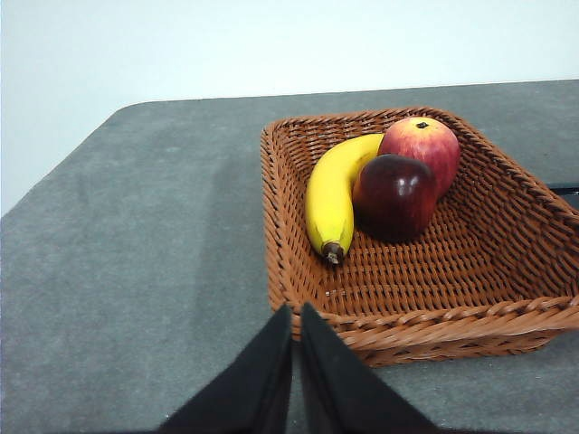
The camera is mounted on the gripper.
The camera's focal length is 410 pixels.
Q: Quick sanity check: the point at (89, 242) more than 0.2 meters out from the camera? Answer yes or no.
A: yes
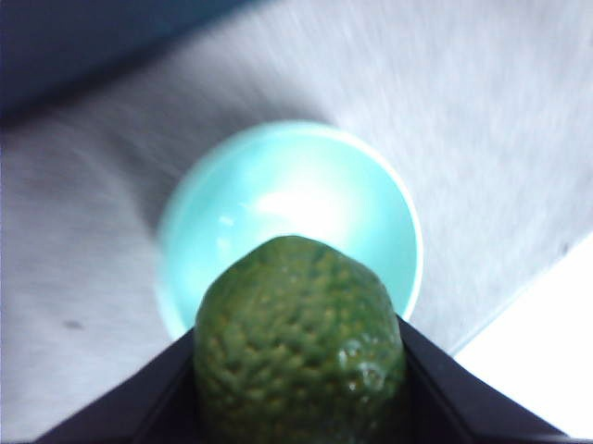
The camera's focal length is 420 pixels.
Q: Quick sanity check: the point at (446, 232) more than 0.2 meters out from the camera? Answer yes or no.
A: yes
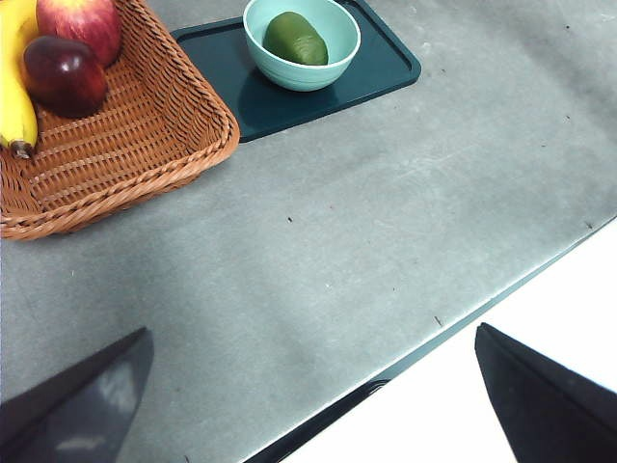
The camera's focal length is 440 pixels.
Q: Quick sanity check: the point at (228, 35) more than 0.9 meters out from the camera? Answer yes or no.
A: no
